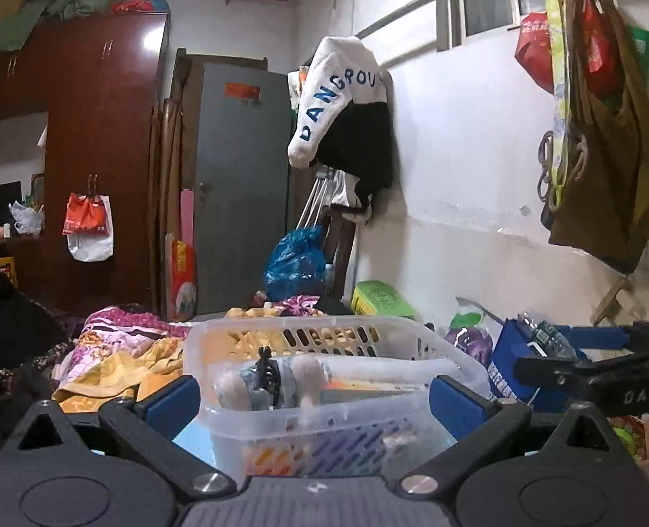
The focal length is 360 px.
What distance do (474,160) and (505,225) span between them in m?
0.253

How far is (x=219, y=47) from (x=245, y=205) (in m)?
1.427

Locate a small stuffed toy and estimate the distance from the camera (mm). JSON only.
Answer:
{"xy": [267, 381], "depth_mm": 267}

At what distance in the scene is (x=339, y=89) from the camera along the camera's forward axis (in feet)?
4.082

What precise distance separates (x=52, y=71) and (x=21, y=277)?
1.443 meters

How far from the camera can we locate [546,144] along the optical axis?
658 mm

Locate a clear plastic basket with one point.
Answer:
[238, 341]

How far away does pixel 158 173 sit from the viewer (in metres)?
2.318

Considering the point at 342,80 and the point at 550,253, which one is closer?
the point at 550,253

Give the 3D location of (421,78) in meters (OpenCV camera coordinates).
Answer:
(0.395, -0.760, 1.265)

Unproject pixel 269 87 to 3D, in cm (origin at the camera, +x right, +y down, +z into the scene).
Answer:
(-41.7, -140.9, 254.3)

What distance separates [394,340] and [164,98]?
273.1cm

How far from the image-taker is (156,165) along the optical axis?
2243 millimetres

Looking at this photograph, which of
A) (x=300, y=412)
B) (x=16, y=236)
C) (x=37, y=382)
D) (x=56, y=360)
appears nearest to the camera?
(x=300, y=412)

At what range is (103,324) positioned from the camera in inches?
42.65

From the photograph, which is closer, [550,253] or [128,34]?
[550,253]

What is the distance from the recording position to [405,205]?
1416mm

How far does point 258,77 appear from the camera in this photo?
8.163 feet

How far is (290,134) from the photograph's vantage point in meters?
2.712
